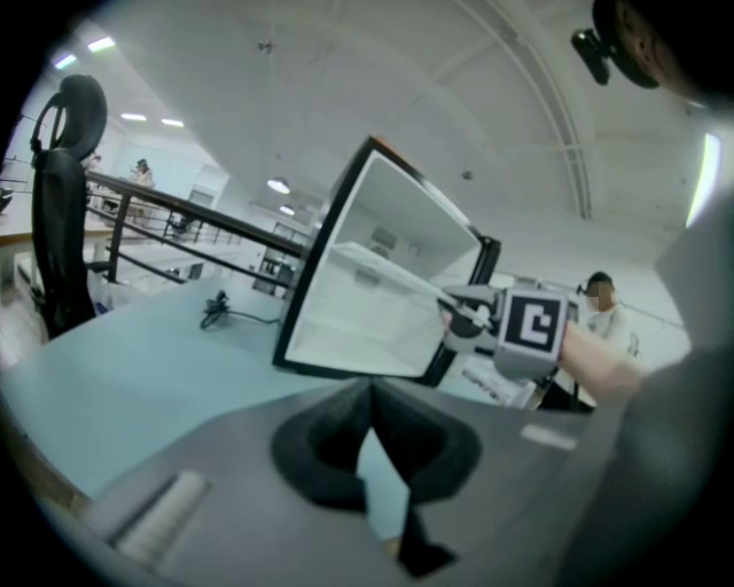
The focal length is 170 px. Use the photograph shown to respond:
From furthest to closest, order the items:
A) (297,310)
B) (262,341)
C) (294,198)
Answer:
1. (294,198)
2. (262,341)
3. (297,310)

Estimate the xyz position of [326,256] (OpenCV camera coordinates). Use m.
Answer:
(-0.067, -0.060, 0.270)

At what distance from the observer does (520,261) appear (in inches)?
93.53

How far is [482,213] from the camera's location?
3.062 metres

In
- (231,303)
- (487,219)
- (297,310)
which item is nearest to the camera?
(297,310)

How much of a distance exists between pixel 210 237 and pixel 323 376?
17.281ft

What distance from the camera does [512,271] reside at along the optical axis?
247.1 cm

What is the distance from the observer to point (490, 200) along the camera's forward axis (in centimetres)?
261.2

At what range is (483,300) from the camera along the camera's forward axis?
19.4 centimetres

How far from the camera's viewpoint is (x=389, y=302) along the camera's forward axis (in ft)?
1.917

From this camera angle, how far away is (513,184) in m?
2.019

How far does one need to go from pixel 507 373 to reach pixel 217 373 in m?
0.392

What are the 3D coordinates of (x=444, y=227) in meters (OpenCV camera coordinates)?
(0.197, -0.169, 0.407)

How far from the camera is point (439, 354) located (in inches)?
17.06

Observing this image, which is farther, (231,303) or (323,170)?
(323,170)

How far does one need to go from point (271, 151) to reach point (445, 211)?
15.115 ft

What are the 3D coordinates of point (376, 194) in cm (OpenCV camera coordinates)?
(2.1, -23.4, 37.5)

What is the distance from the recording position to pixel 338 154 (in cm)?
272.6

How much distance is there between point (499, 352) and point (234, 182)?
5572 millimetres

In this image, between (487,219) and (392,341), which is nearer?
(392,341)

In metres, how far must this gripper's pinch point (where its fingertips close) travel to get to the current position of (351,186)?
0.275

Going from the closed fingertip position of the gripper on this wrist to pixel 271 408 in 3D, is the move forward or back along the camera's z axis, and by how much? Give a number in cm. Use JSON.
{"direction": "back", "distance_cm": 5.6}

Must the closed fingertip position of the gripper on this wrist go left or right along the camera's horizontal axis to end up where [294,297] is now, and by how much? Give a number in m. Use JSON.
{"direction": "left", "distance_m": 0.126}

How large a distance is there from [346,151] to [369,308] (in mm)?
3395

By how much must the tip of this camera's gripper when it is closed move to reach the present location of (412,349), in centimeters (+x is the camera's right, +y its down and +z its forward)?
(12.7, 11.6, 39.1)

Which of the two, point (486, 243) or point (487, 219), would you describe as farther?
point (487, 219)

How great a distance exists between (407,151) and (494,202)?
73.02 inches
